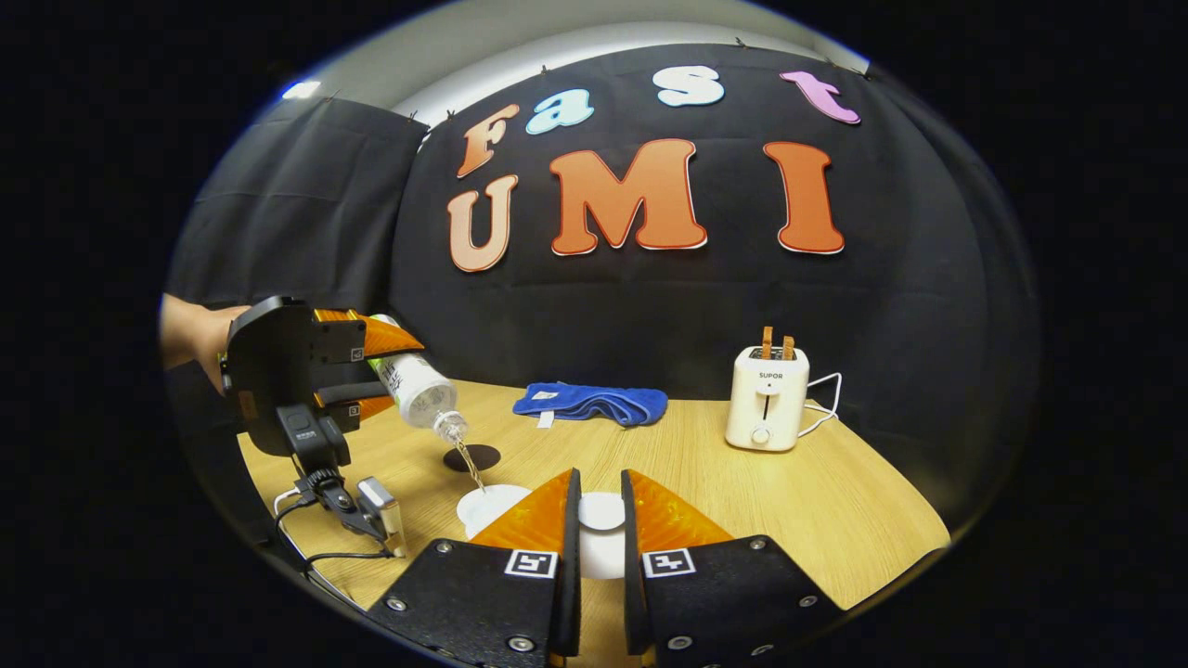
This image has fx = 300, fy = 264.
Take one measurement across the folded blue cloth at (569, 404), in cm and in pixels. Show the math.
Actual size ~ 34.3 cm
Opposite edges: (514, 404), (666, 404)
Apparent size = 666 - 514 = 152 px
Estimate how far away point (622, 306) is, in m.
0.66
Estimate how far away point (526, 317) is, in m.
0.76
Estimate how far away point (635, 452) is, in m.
0.44
